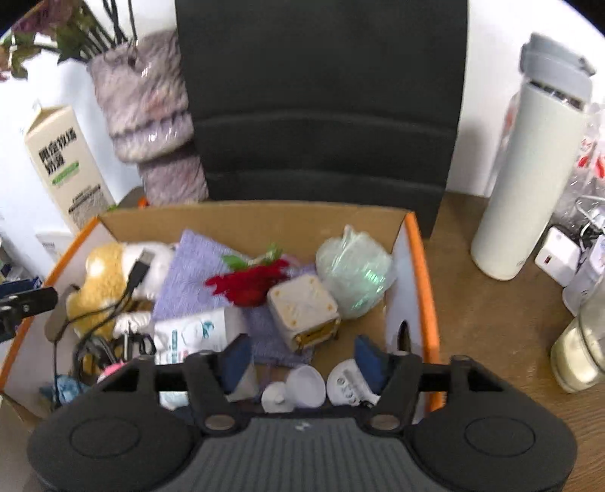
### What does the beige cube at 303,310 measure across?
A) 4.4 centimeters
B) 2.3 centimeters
A) 4.4 centimeters

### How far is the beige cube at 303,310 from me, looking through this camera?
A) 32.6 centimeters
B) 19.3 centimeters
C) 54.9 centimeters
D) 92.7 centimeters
B) 19.3 centimeters

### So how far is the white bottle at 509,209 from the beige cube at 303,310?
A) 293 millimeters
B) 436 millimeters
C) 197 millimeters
C) 197 millimeters

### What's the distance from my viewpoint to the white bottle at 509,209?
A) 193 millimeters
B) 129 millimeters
A) 193 millimeters

